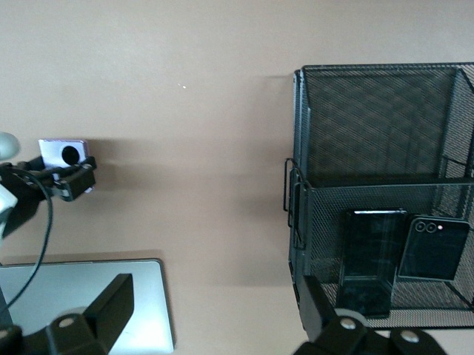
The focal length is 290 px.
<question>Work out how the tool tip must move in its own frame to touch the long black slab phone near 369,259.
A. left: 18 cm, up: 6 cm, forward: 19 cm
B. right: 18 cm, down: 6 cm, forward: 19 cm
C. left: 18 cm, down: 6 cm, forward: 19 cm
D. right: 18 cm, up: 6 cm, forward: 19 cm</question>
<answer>B. right: 18 cm, down: 6 cm, forward: 19 cm</answer>
